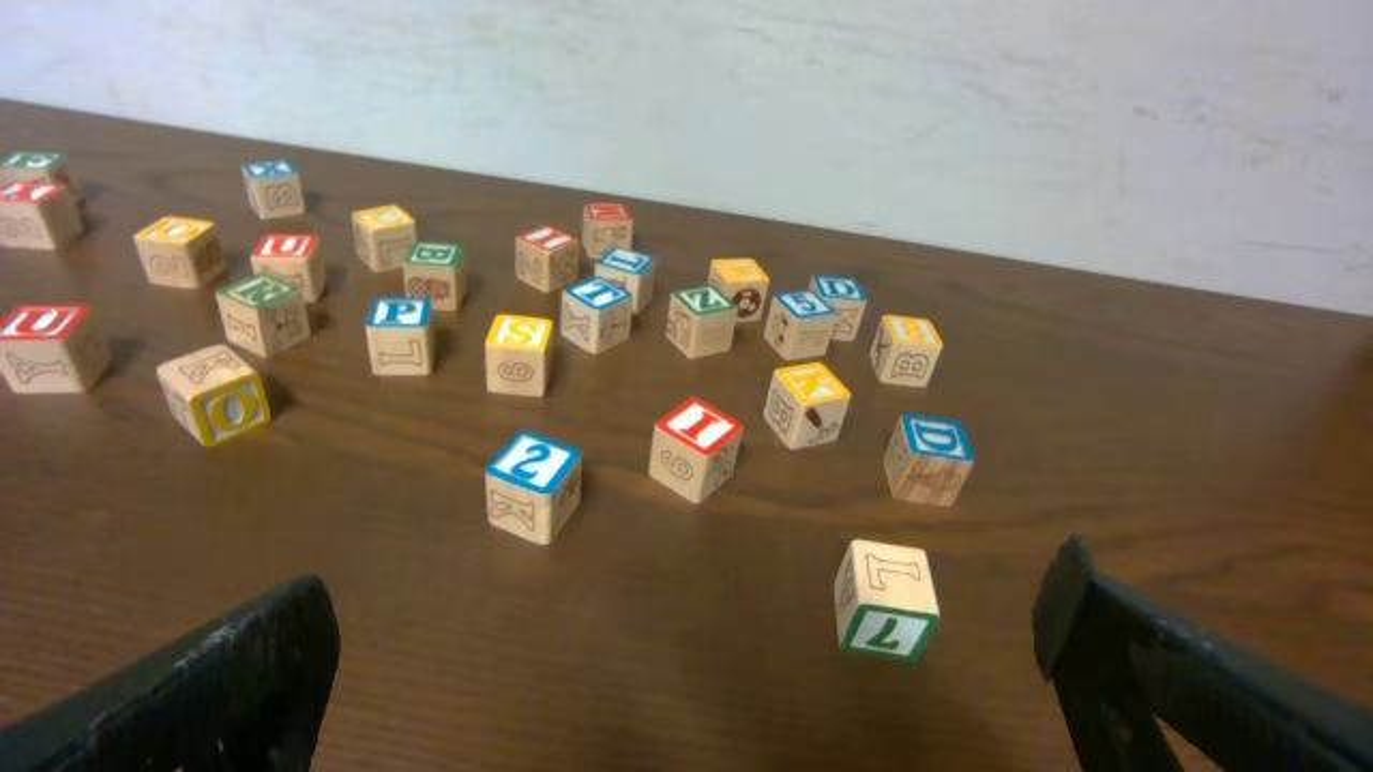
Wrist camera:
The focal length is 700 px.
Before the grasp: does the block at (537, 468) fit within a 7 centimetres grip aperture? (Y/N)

Y

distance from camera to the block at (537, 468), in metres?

The z-distance from the camera to the block at (537, 468) is 0.279 metres.

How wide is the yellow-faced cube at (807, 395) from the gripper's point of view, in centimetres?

Measured across, the yellow-faced cube at (807, 395) comes to 4.1 centimetres.

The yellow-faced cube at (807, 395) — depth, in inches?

Along the camera's viewing axis, the yellow-faced cube at (807, 395) is 13.6 inches out.

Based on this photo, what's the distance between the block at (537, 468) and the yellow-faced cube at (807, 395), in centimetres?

The direct distance between the block at (537, 468) and the yellow-faced cube at (807, 395) works out to 14.0 centimetres.

